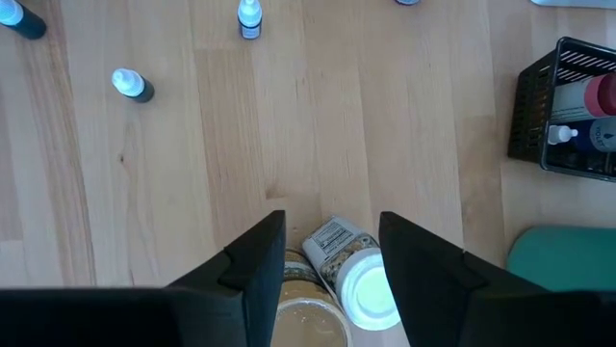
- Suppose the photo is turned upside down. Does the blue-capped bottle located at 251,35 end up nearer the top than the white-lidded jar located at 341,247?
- No
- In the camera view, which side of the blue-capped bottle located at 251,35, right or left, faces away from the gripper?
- Left
